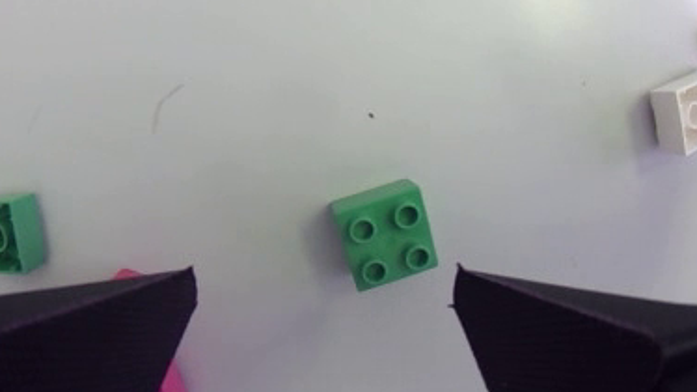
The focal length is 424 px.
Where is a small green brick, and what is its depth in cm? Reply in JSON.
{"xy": [381, 240], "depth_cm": 14.7}
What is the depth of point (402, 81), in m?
0.16
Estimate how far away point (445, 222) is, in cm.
16.5
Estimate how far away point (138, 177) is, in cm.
15.9
